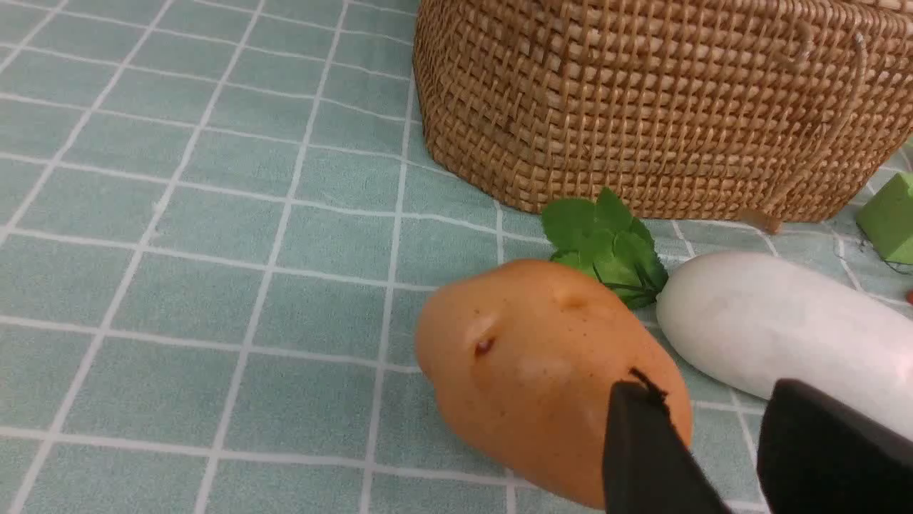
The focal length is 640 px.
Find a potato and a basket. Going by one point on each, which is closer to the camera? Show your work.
Potato: at (531, 338), depth ≈ 18.7 cm
Basket: at (721, 108), depth ≈ 28.7 cm
Compare the depths: 18.7 < 28.7
Closer: potato
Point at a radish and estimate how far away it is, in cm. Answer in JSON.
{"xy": [765, 323], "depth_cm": 24.2}
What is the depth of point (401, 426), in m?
0.222
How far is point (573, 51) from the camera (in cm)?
25.7
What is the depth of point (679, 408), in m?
0.182
